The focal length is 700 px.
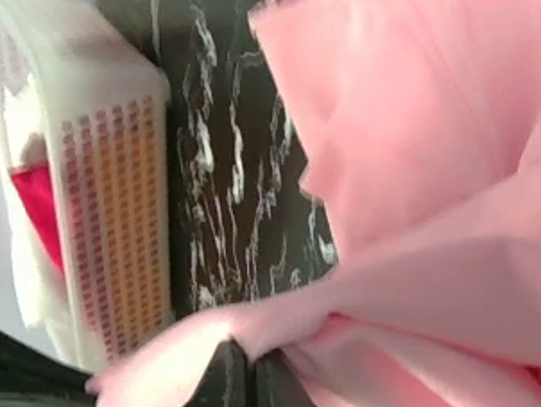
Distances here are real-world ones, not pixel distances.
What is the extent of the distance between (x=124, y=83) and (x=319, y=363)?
1.340 ft

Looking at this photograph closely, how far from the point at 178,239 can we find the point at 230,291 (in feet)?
0.327

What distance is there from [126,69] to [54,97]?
6.8 cm

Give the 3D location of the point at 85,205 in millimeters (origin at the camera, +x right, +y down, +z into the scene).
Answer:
(-140, 2, 531)

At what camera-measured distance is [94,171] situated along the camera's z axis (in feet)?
1.722

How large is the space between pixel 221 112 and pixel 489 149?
25.9cm

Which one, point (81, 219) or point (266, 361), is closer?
point (266, 361)

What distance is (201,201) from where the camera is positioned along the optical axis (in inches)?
21.58

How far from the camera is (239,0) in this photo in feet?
1.380

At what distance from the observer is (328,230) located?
389 mm

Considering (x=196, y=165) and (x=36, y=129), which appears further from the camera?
(x=196, y=165)

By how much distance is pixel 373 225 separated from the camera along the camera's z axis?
11.33 inches

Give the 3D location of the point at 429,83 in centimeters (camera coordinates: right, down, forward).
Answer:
(5.9, -4.4, 26.7)

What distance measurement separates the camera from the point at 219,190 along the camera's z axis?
20.23 inches

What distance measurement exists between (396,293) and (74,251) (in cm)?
41.8

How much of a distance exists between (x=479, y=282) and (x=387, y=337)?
3.3 cm

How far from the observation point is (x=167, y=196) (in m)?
0.603

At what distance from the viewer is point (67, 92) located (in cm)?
48.6

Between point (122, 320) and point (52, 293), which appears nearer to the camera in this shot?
point (52, 293)

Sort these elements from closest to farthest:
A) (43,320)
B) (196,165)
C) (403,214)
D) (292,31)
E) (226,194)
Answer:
(403,214)
(292,31)
(226,194)
(196,165)
(43,320)

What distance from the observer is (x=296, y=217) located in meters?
0.419

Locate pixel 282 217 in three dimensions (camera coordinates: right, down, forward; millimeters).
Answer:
(7, 9, 435)

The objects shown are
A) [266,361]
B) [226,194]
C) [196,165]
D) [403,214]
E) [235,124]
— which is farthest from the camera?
[196,165]
